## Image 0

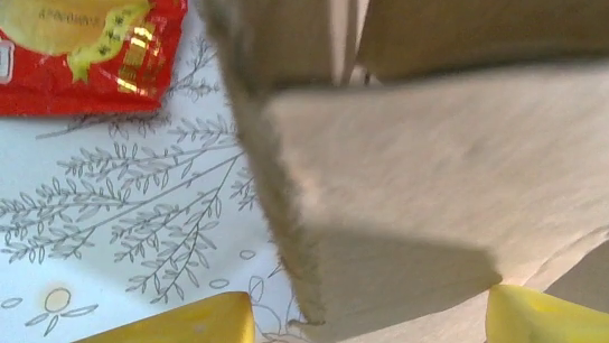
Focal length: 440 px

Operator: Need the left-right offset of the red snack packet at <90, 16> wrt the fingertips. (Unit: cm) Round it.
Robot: Approximately 12 centimeters to the left.
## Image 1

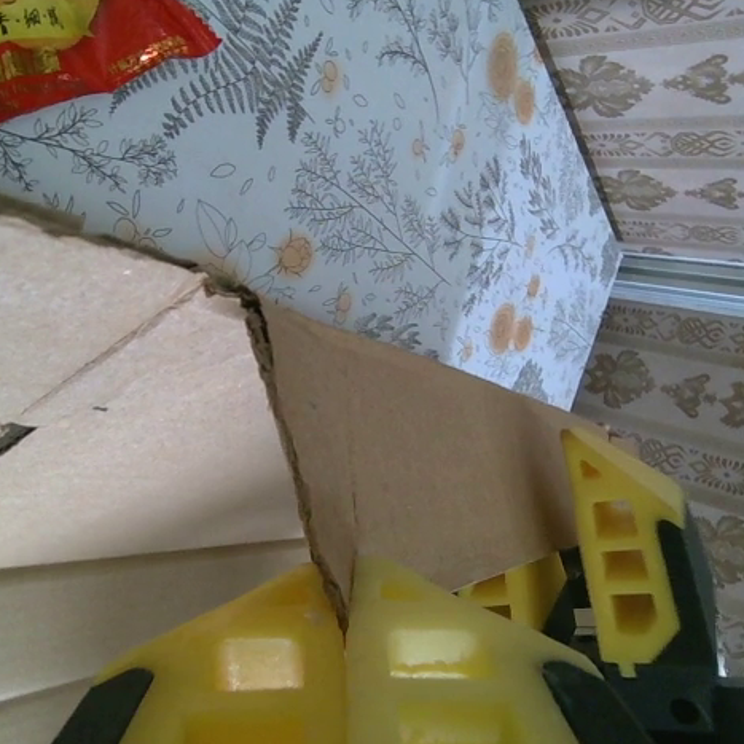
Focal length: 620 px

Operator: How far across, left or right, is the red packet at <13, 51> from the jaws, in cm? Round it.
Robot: About 9 centimeters to the left, I think.
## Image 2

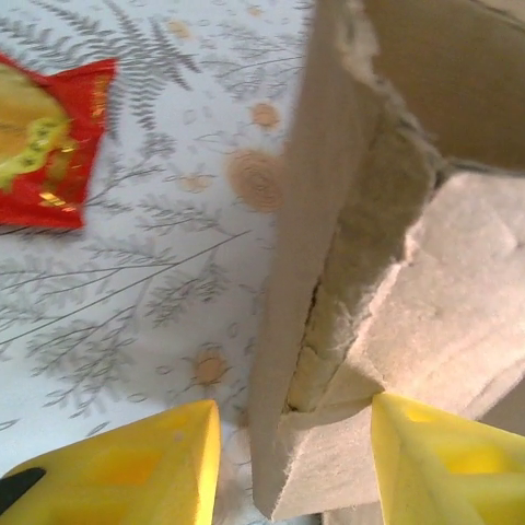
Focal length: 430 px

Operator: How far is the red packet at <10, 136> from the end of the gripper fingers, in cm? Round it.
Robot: I estimate 17 centimeters.
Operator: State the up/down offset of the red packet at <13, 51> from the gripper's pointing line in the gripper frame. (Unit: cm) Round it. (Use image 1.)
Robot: 8 centimeters up.
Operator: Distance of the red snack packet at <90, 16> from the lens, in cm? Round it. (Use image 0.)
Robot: 19 centimeters.
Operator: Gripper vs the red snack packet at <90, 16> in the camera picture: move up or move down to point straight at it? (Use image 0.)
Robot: Camera frame says up.
